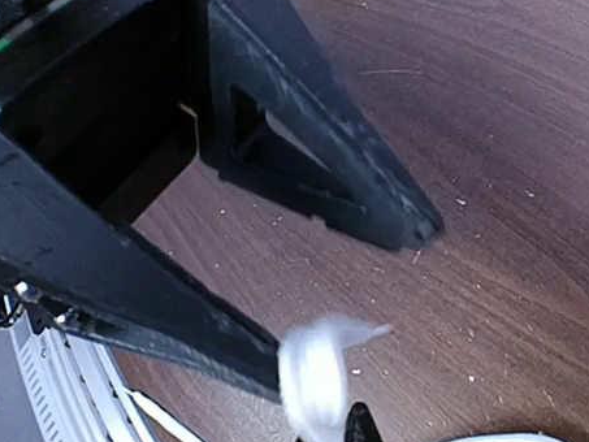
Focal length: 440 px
Q: Work out how far the spot at [202, 63] is from the camera's viewpoint.
A: 10 centimeters
Q: Which one is farther, camera-wise: the spot at [22, 204] or the spot at [362, 190]?
A: The spot at [362, 190]
Q: farther from camera: the spot at [219, 406] or the spot at [502, 441]?
A: The spot at [219, 406]
Q: Guess how far the spot at [512, 181] is from the lens.
A: 27 centimeters
Q: How far does the spot at [278, 329] lie from the point of view of this shot?
A: 31 centimeters
